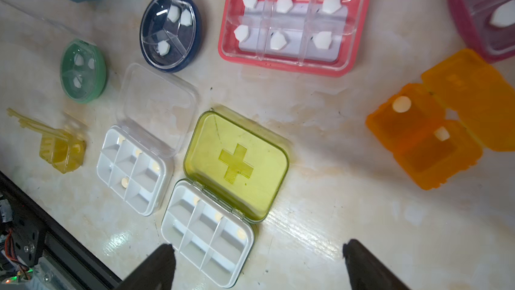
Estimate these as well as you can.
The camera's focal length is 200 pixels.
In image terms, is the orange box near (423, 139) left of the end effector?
no

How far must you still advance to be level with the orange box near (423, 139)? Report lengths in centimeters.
Something like 6.1 cm.

